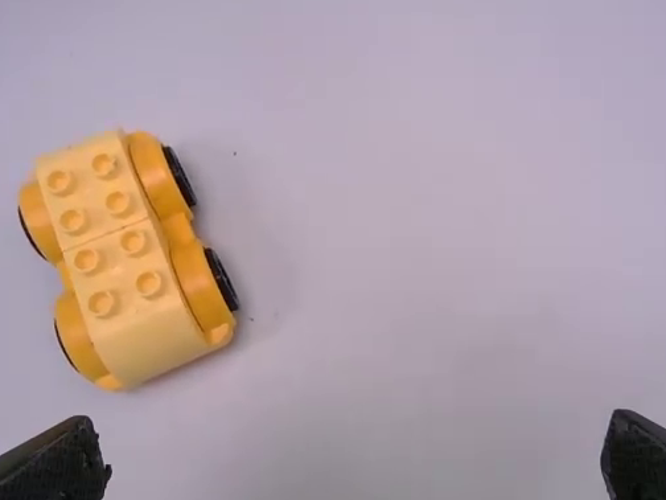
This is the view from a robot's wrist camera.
range offset the point at (636, 37) behind the point at (605, 312): 45 millimeters
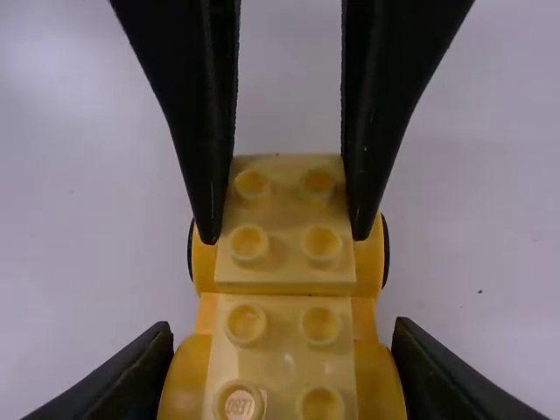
range offset the point at (84, 153) behind the point at (266, 163): 65 millimeters
